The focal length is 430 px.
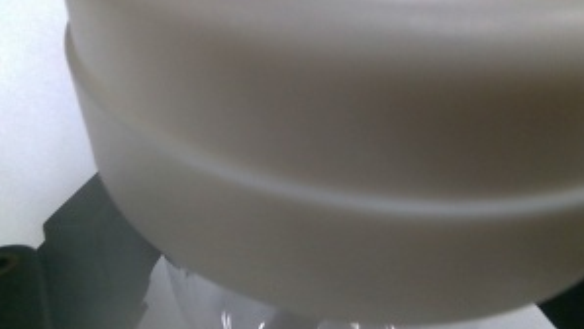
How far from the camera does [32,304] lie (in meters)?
0.05

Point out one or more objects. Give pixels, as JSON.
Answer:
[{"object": "translucent whitish rounded container", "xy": [385, 130]}]

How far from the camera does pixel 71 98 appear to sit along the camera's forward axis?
0.685 feet

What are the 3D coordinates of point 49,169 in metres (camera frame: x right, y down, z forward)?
(-0.099, 0.002, 0.173)

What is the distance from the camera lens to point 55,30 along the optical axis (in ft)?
0.86

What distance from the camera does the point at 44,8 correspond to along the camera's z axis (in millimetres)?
284

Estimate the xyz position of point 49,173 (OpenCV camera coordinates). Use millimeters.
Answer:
(-98, 3, 171)

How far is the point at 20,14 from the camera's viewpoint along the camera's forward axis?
0.28 meters

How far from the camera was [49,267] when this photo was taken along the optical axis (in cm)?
6.7

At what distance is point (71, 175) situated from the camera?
0.563ft

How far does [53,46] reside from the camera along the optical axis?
9.73 inches
